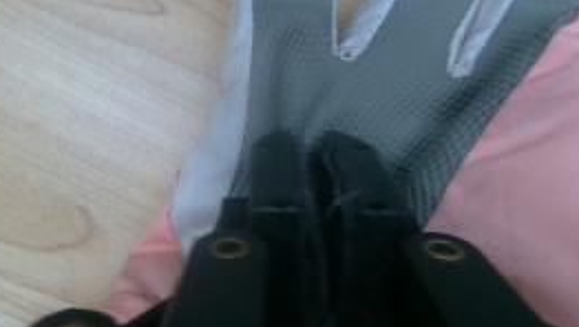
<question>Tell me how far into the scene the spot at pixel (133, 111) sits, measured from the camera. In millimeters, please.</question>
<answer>About 126 mm</answer>
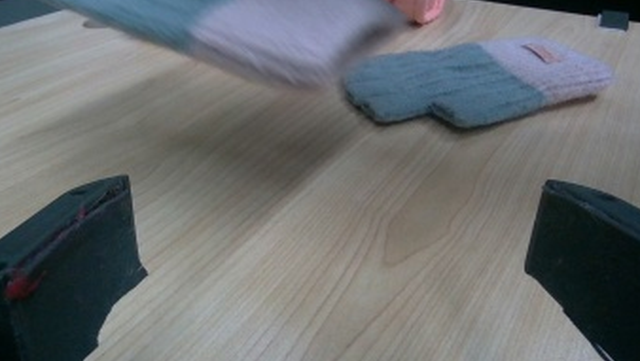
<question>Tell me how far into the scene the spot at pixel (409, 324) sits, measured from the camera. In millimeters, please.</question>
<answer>About 143 mm</answer>
